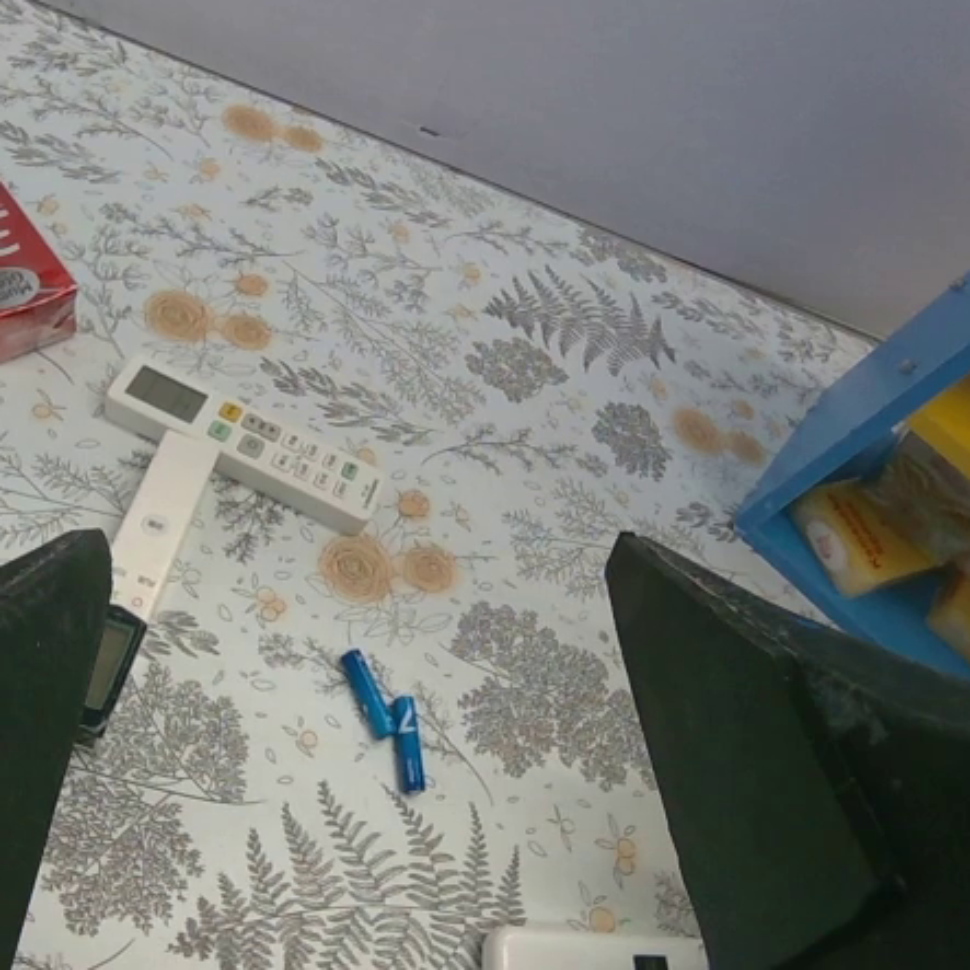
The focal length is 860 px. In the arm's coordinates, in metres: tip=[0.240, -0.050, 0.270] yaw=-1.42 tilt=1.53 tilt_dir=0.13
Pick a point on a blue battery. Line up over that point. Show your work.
Blue battery: at (358, 673)
Going straight down, the gripper lands at: (139, 856)
Error right in the image ≈ 0.087 m
Error up in the image ≈ 0.085 m
Image right, in the arm's axes = (cos(yaw), sin(yaw)) = (cos(-1.42), sin(-1.42)) = (0.150, -0.989)
Image up, in the arm's axes = (-sin(yaw), cos(yaw)) = (0.989, 0.150)
Move = error right × image right + error up × image up = 0.087 × (0.150, -0.989) + 0.085 × (0.989, 0.150) = (0.097, -0.073) m
Goal = tip + move = (0.240, -0.050) + (0.097, -0.073) = (0.337, -0.123) m
Distance to move = √(0.097² + (-0.073)²) = 0.121 m
Lined up already (within 0.02 m)? 0.121 ≥ 0.02, so no
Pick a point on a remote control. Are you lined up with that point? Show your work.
Remote control: at (270, 456)
Going straight down, the gripper lands at: (139, 856)
Error right in the image ≈ 0.033 m
Error up in the image ≈ 0.188 m
Image right, in the arm's axes = (cos(yaw), sin(yaw)) = (cos(-1.42), sin(-1.42)) = (0.150, -0.989)
Image up, in the arm's axes = (-sin(yaw), cos(yaw)) = (0.989, 0.150)
Move = error right × image right + error up × image up = 0.033 × (0.150, -0.989) + 0.188 × (0.989, 0.150) = (0.191, -0.004) m
Goal = tip + move = (0.240, -0.050) + (0.191, -0.004) = (0.431, -0.054) m
Distance to move = √(0.191² + (-0.004)²) = 0.191 m
Lined up (within 0.02 m)? 0.191 ≥ 0.02, so no
